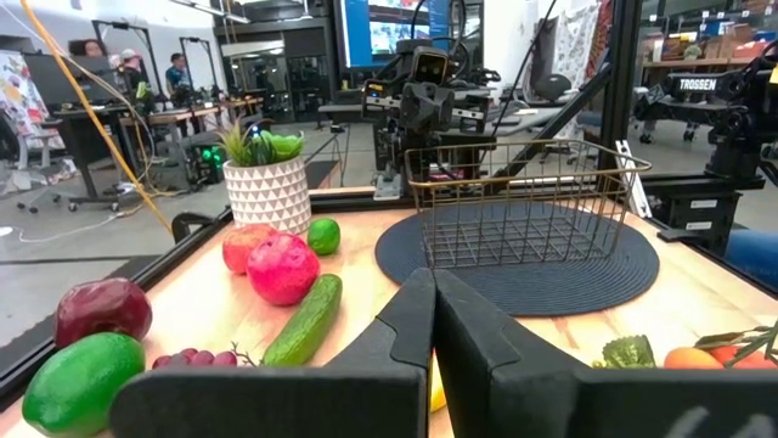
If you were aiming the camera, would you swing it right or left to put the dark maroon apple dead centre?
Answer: left
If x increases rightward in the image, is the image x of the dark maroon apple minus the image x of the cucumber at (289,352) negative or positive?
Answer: negative
